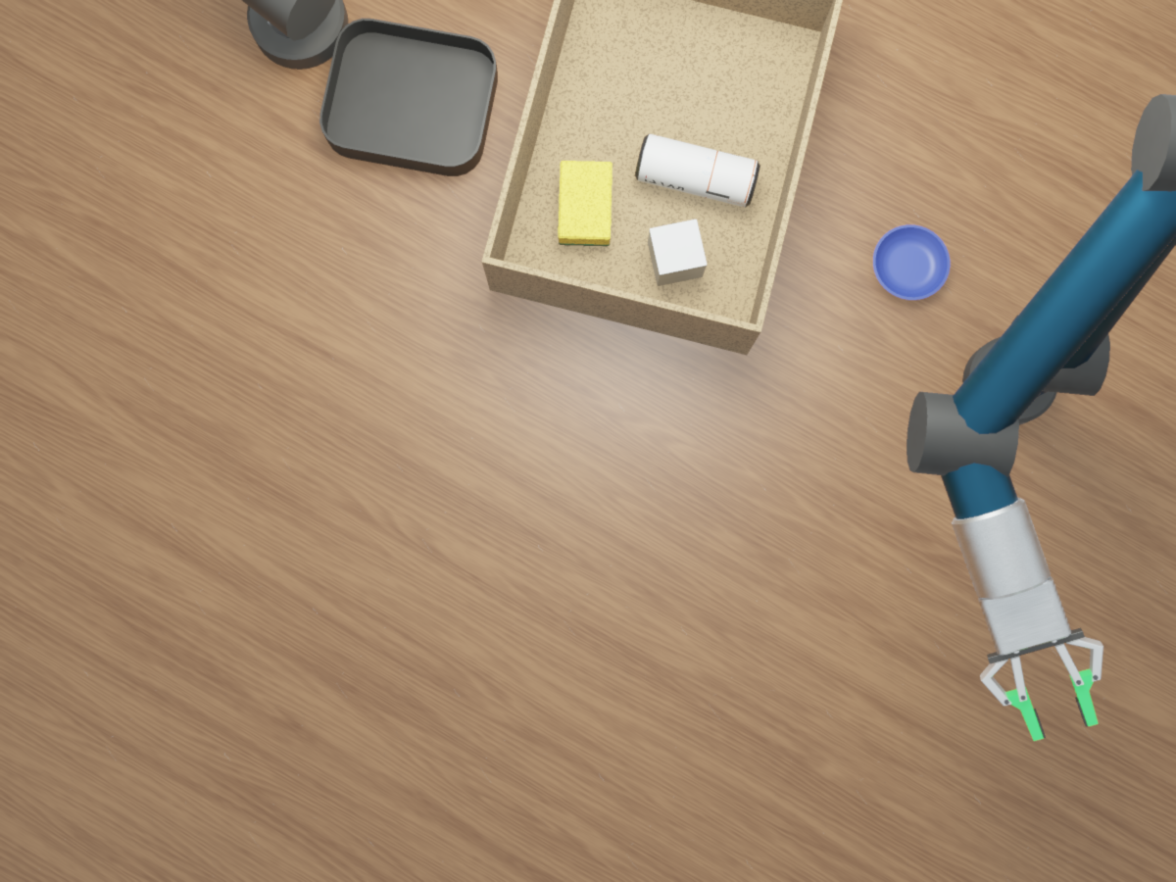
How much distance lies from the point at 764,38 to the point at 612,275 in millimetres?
335

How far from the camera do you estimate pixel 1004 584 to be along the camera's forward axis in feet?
3.87

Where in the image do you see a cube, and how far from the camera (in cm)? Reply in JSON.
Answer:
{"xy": [676, 253], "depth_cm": 145.9}

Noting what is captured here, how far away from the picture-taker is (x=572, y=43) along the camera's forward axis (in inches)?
60.89

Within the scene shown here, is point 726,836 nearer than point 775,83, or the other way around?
point 726,836

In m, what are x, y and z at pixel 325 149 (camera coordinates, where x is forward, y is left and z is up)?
(1.532, 0.302, 0.335)

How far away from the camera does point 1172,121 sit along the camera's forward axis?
1005mm

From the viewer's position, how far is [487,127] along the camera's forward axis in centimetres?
152.9

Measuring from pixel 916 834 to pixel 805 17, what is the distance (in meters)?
0.92

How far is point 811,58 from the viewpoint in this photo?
154.5cm

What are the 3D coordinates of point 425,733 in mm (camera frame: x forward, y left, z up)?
(1442, 176, -317)

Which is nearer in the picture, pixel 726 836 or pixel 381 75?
pixel 726 836

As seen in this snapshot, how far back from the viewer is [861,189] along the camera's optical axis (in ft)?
5.01

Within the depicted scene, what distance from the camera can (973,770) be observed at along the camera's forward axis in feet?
4.72

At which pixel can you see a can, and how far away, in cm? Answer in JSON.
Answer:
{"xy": [697, 171], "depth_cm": 147.3}

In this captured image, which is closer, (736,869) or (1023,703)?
(1023,703)

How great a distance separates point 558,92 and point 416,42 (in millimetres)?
176

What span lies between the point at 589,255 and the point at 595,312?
7.4 cm

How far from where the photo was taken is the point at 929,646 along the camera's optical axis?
4.779 feet
